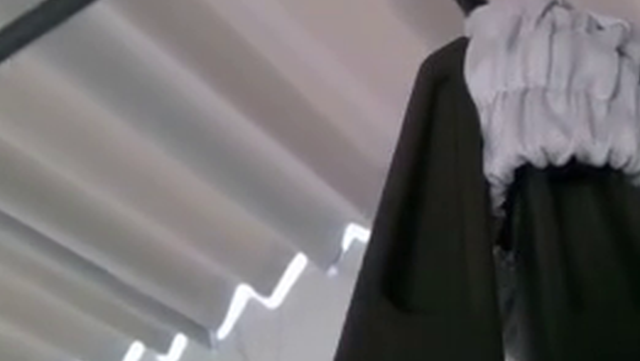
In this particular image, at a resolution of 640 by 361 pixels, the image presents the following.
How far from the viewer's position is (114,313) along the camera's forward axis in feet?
6.548

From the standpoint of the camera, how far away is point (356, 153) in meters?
1.684

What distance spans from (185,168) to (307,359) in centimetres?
50.4

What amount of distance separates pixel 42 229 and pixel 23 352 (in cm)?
49.1

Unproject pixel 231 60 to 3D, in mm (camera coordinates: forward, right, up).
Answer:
(1492, -158, 225)

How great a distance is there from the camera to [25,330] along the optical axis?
81.06 inches

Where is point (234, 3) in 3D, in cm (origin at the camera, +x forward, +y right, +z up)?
(140.7, -14.7, 31.3)

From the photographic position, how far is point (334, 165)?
1.710 m

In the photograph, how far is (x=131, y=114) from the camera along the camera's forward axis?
155.1 centimetres

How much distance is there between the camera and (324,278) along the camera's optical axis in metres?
1.910

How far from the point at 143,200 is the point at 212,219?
15.4cm

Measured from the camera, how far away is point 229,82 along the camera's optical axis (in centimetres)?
152.5

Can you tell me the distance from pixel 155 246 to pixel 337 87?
585 millimetres

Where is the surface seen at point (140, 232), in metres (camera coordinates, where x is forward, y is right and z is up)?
(1.806, -0.377, -0.104)

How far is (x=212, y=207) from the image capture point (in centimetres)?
177.0

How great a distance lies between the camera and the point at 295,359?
1.839 metres
